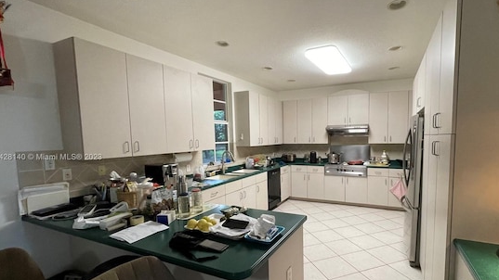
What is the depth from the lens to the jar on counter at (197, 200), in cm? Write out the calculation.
Edge pixels: (195, 188), (198, 213)
Physical size parallel to the image plane ≈ 20.6 cm
Size in the image = √((198 - 195)² + (213 - 188)²) = 25 px
Focal length ≈ 230 px
Distance from the camera = focal length · physical size / size in the image = 230 · 20.6 / 25 = 189.5 cm
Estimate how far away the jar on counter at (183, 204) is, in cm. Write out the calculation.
Edge pixels: (183, 193), (184, 217)
Physical size parallel to the image plane ≈ 18.0 cm
Size in the image = √((184 - 183)² + (217 - 193)²) = 24 px
Distance from the camera = focal length · physical size / size in the image = 230 · 18.0 / 24 = 172.5 cm
